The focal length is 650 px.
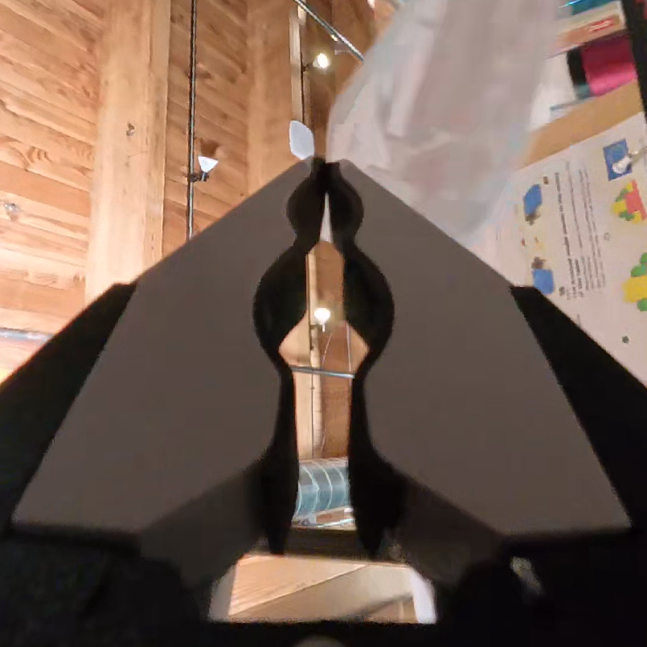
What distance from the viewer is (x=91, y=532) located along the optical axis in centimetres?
6.8

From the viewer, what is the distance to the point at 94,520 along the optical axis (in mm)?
69

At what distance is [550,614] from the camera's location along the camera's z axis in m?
0.063

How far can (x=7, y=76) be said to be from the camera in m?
2.873

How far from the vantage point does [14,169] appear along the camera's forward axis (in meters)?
2.864

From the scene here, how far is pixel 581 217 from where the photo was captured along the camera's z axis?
1.861 ft

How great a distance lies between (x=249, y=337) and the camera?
89mm

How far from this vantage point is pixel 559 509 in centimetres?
7.0

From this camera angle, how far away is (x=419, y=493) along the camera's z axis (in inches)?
2.82
